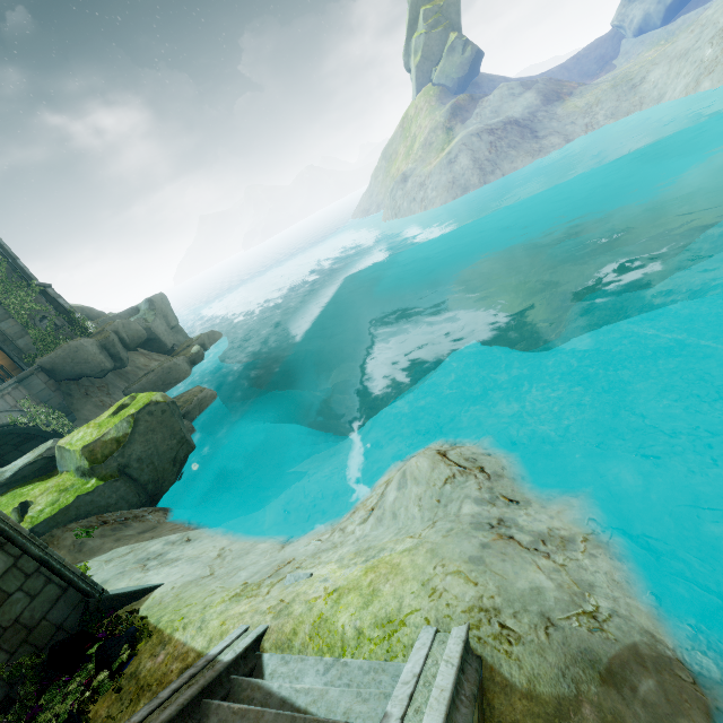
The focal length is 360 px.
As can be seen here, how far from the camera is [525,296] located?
25.1m

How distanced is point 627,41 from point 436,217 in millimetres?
39970

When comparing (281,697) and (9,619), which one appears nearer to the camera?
(281,697)

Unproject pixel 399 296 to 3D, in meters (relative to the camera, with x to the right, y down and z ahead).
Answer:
(3.39, -5.82, 32.41)

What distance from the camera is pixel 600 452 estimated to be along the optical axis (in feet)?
21.4

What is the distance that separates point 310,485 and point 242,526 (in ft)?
6.31

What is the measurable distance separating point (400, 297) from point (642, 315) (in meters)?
23.8

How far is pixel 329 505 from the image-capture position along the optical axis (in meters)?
8.66

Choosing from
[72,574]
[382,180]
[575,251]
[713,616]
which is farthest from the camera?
[382,180]

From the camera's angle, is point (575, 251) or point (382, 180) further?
point (382, 180)

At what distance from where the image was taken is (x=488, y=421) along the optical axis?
8500 millimetres

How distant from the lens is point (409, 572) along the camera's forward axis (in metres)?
4.61

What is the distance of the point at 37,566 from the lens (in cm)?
545

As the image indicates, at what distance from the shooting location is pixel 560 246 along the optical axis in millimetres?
23844

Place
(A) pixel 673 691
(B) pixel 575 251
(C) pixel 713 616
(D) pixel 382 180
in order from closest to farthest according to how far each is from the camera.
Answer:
(A) pixel 673 691
(C) pixel 713 616
(B) pixel 575 251
(D) pixel 382 180

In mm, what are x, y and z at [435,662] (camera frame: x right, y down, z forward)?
(671, 2731, 3279)

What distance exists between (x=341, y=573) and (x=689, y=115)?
37391 mm

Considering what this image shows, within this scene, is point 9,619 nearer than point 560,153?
Yes

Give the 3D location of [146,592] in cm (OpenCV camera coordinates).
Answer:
(-391, 420, 657)

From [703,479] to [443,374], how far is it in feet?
20.8

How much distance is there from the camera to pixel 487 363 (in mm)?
10562

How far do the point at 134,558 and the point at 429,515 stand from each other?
23.1ft

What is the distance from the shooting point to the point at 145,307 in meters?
29.8
